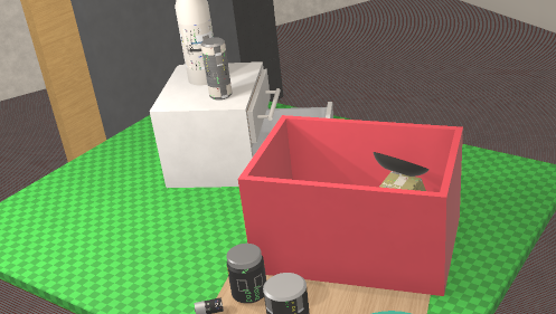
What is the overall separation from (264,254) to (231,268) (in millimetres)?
96

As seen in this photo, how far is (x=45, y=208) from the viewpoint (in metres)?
1.735

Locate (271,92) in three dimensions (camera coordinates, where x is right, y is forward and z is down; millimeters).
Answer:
(-16, 1820, -161)

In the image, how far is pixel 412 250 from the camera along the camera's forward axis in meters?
1.287

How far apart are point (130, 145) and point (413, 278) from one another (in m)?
0.948

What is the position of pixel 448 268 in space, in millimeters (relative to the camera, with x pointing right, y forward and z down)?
(323, 1350, 213)

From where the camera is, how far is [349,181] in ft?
5.099

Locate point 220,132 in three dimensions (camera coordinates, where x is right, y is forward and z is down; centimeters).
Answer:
(-12.8, 166.5, -5.5)

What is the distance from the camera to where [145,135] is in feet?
6.602

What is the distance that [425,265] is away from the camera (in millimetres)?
1294

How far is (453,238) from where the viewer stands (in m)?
1.419

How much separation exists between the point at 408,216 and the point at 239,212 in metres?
0.495

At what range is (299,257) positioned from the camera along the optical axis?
4.526 ft

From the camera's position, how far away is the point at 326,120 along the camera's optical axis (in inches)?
59.13

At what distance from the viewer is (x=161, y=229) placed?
1609mm
